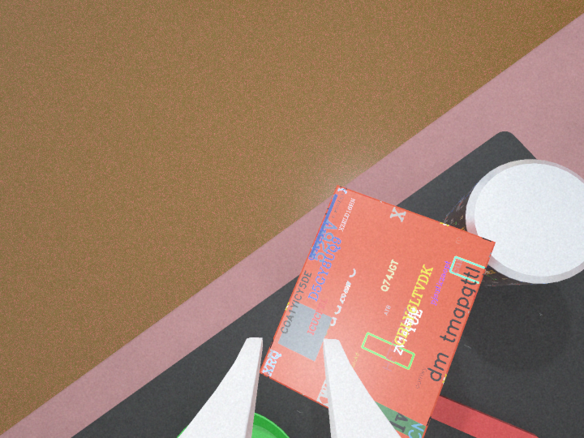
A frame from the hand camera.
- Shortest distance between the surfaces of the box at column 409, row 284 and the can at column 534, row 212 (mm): 9
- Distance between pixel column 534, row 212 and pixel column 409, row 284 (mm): 108
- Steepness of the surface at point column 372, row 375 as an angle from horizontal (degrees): 0
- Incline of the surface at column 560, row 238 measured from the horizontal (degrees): 0
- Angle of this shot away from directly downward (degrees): 15
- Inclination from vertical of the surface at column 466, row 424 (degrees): 90
